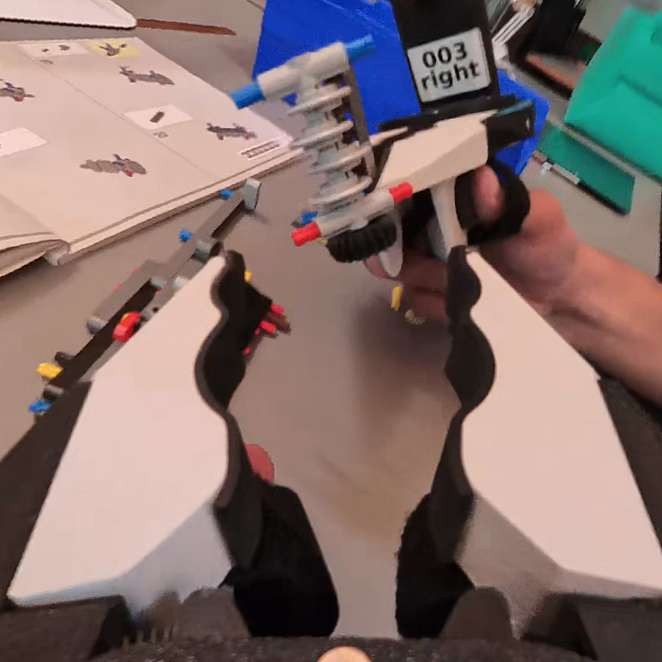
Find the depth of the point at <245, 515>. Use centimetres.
7.5 cm

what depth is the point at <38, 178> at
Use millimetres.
283 mm

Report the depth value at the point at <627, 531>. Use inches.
2.6 in

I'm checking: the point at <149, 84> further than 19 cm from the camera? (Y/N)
Y

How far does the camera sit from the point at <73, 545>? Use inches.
2.7 in

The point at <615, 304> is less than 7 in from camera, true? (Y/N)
N

